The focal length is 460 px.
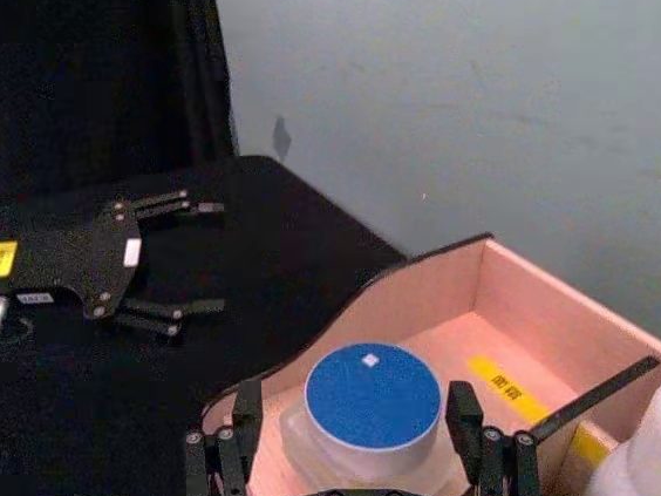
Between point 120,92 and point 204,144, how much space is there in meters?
0.170

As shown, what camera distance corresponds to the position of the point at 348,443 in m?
0.158

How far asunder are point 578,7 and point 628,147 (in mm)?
90

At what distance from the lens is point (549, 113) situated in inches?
12.46

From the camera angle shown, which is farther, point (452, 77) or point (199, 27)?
point (199, 27)

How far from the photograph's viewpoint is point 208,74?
0.832 meters

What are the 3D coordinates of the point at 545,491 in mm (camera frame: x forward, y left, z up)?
(199, -94, -107)

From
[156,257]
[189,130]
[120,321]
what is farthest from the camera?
[189,130]

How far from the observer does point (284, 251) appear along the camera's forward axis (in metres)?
0.531

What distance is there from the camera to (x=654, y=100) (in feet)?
0.843

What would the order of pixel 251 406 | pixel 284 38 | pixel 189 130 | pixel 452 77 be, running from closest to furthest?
pixel 251 406 < pixel 452 77 < pixel 284 38 < pixel 189 130

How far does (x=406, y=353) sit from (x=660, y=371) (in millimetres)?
112

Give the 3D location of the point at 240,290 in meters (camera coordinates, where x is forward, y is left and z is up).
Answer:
(0.471, 0.091, -0.043)

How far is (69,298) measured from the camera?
0.273 meters

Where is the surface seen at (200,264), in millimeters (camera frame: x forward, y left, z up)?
(514, 144, -18)

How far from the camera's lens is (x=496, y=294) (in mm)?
279

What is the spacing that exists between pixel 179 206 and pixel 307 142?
373 millimetres

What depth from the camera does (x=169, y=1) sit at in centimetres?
76.6

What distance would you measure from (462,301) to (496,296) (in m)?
0.023

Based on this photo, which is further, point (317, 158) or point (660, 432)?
point (317, 158)

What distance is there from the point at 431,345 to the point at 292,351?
153 millimetres

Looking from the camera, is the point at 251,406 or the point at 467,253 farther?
the point at 467,253

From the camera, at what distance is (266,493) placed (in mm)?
203
